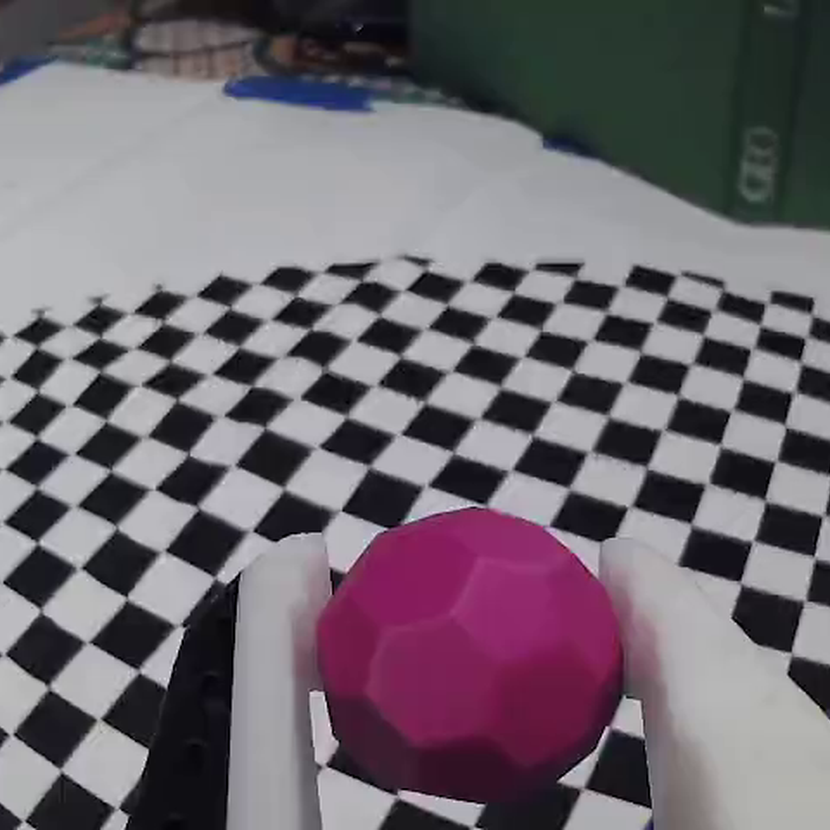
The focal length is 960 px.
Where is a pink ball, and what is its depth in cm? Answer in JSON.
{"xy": [471, 652], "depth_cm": 9.4}
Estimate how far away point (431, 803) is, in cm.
20.7
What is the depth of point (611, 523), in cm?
28.6
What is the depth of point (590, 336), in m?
0.362
